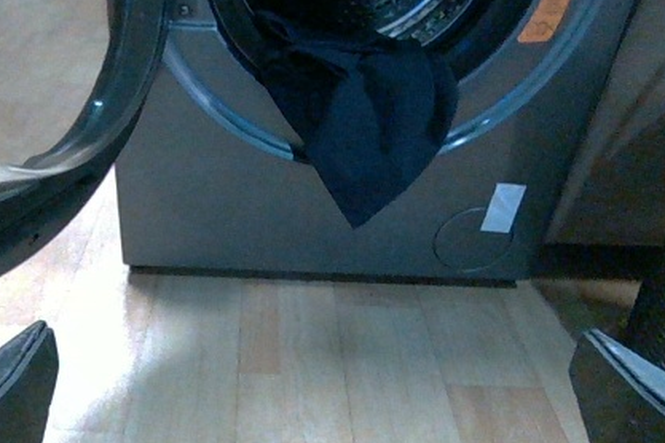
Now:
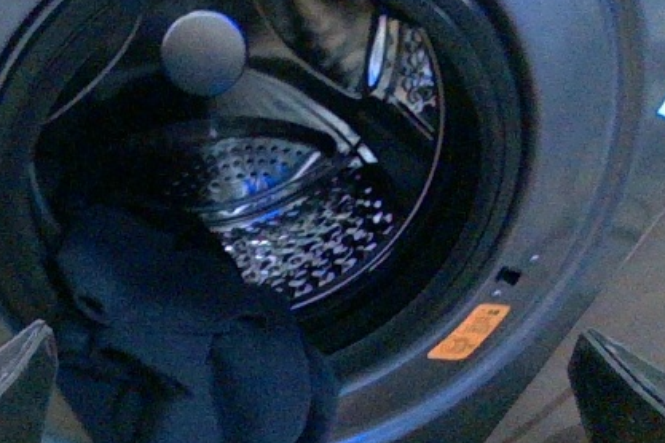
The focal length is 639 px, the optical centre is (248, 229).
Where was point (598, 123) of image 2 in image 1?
out of view
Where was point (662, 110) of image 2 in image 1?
out of view
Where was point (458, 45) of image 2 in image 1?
out of view
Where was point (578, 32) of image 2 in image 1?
out of view
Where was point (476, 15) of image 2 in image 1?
out of view
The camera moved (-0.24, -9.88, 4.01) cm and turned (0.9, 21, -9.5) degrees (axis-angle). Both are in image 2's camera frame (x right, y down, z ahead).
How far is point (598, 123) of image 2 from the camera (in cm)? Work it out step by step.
In image 1: out of view, so can't triangulate
Estimated depth ≈ 40.6 cm
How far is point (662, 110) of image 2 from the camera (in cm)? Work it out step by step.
In image 1: out of view, so can't triangulate
Estimated depth ≈ 40.4 cm
